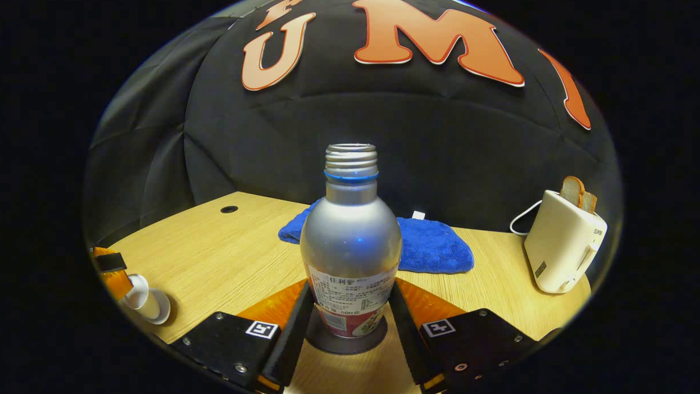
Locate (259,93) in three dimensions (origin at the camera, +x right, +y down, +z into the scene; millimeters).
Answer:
(-254, -336, 392)

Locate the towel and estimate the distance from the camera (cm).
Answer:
(438, 248), 25.4 cm

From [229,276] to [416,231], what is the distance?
0.327 m

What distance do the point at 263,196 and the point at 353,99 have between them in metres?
0.433

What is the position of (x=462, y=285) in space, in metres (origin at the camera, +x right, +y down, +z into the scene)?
(0.172, 0.150, 0.207)

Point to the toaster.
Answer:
[562,248]

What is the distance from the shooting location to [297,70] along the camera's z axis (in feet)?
1.072

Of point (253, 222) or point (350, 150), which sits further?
point (253, 222)

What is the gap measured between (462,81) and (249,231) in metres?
0.564

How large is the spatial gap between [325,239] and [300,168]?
403 mm

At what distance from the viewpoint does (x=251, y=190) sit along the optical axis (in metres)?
0.561

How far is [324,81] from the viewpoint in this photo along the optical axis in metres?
0.323

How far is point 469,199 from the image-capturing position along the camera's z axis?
331 mm

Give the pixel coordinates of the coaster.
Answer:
(347, 343)

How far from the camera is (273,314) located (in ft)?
0.264

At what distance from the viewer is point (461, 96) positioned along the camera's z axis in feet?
0.799

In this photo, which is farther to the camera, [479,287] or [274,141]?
[274,141]

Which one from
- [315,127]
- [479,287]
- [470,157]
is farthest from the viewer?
[315,127]

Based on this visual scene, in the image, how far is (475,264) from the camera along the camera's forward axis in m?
0.248

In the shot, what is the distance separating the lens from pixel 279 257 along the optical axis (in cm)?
27.2
